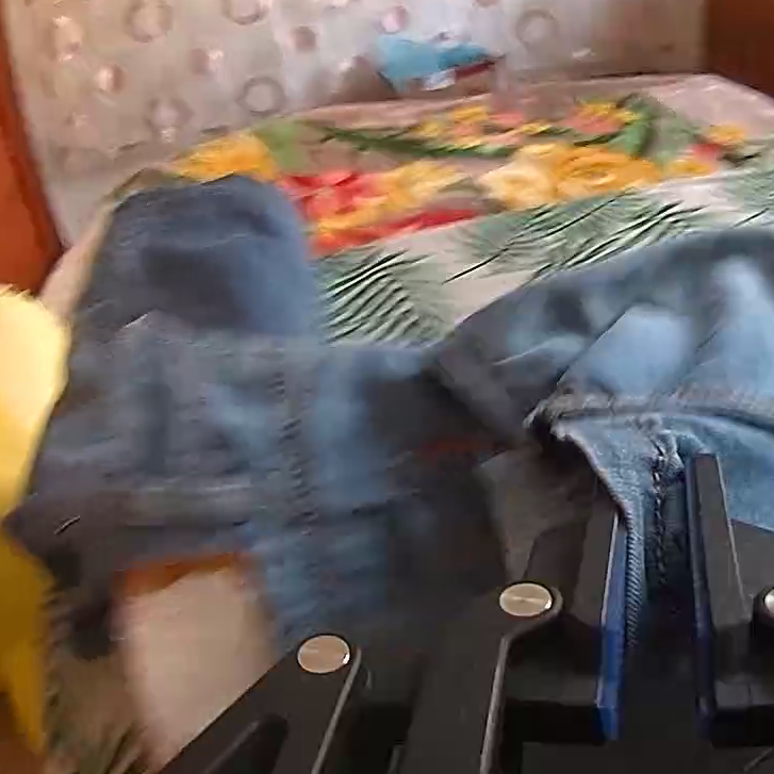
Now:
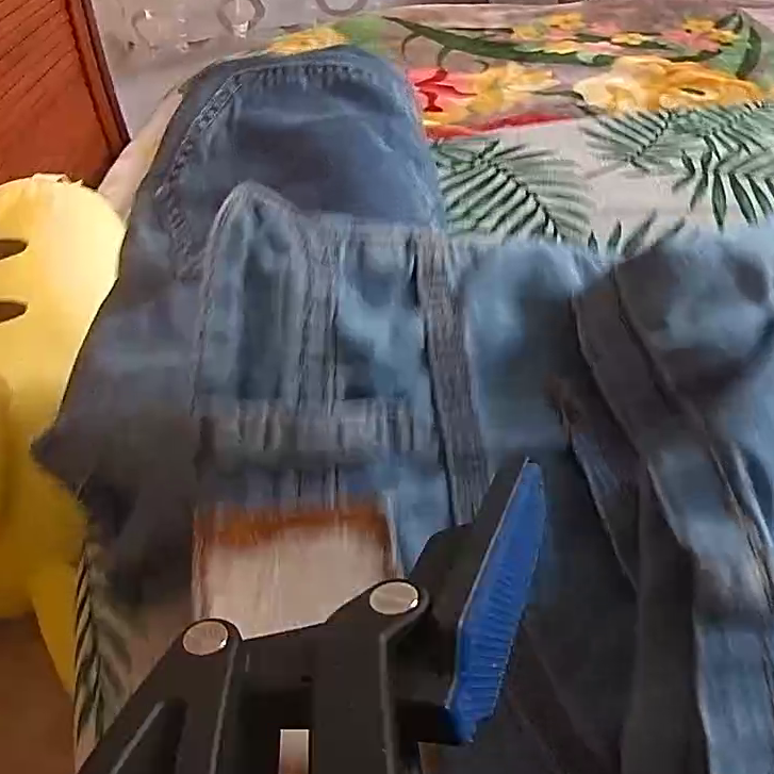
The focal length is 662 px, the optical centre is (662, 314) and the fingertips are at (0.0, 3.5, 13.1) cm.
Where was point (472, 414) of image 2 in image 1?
[323, 481]
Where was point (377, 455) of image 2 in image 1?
[252, 514]
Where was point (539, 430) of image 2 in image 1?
[382, 490]
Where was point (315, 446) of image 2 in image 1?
[203, 511]
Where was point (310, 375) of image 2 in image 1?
[198, 457]
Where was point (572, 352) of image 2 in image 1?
[411, 427]
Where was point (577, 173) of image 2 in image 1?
[449, 272]
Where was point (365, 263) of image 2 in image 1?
[237, 370]
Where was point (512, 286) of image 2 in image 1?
[356, 380]
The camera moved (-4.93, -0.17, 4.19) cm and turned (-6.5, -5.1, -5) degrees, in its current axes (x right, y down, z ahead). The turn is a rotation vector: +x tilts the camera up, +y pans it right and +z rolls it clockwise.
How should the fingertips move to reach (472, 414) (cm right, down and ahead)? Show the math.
Match in image 1: (323, 481)
Lens distortion: too large to triangulate
Estimated depth ≈ 16.4 cm
Right of the camera ≈ -4.9 cm
Down from the camera ≈ 2.6 cm
Offset = (right, down, depth) − fingertips = (-4.9, 2.6, 16.4) − (0.0, 3.5, 13.1) = (-4.9, -0.9, 3.3) cm
Between the fingers? no
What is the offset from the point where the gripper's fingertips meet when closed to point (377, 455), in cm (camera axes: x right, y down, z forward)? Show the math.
Match in image 1: (252, 514)
Lens distortion: too large to triangulate
Estimated depth ≈ 14.5 cm
Right of the camera ≈ -6.8 cm
Down from the camera ≈ 3.4 cm
Offset = (right, down, depth) − fingertips = (-6.8, 3.4, 14.5) − (0.0, 3.5, 13.1) = (-6.8, -0.1, 1.4) cm
Between the fingers? no
